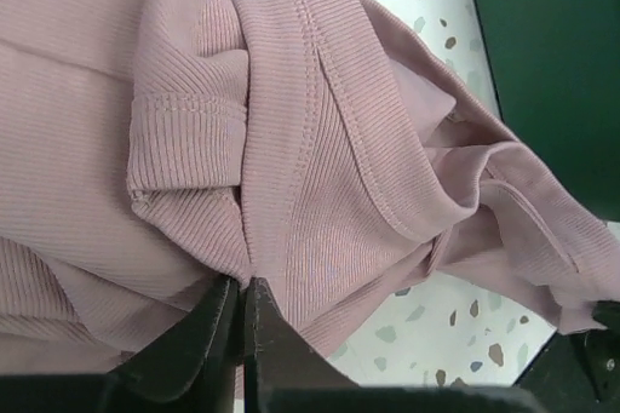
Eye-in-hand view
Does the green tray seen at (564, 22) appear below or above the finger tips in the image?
Above.
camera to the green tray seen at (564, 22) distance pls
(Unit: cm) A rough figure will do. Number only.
24
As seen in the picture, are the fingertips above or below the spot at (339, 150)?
Below.
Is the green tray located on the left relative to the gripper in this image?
No.
